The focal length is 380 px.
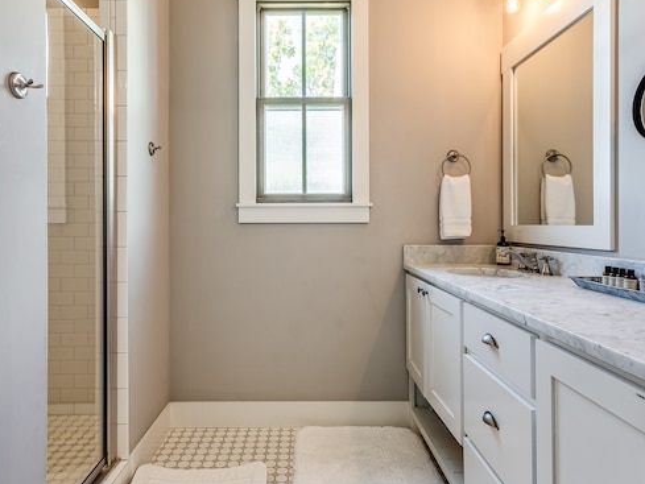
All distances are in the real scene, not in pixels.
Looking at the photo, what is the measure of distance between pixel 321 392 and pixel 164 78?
6.29 ft

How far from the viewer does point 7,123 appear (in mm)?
872

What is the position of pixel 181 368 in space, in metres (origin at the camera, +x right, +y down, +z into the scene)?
(-0.79, 0.70, 2.13)

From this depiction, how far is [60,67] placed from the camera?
4.38ft

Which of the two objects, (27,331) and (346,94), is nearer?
(27,331)

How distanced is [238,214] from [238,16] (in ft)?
3.62

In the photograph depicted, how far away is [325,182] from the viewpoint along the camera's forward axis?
7.09ft

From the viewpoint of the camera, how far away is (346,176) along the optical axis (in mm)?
2161

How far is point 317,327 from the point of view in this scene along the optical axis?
7.06ft

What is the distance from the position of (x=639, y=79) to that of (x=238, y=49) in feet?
5.86

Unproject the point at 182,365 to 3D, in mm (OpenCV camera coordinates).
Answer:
(-783, 684, 2131)

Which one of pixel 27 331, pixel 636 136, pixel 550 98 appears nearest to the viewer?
pixel 27 331

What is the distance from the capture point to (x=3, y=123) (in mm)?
860

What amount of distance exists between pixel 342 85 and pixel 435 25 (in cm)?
61

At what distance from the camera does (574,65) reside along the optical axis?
61.5 inches

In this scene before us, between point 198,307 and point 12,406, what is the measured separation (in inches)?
47.2

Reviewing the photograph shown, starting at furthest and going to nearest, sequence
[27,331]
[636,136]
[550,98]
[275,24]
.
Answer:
[275,24], [550,98], [636,136], [27,331]

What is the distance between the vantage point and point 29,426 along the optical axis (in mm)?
984

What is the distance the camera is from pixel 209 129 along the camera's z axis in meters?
2.05

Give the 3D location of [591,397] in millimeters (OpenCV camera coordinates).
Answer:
(518, 297, 776)

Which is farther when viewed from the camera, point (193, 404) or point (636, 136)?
point (193, 404)

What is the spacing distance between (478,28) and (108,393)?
2590mm

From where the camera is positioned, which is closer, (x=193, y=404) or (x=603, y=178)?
(x=603, y=178)
